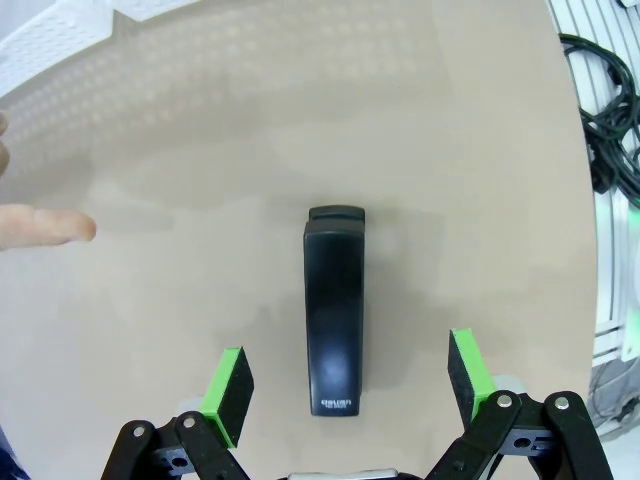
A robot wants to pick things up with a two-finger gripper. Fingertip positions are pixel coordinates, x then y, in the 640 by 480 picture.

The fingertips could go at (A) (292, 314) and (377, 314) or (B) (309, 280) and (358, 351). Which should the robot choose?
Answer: A

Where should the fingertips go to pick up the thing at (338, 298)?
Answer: [[290, 316], [379, 316]]

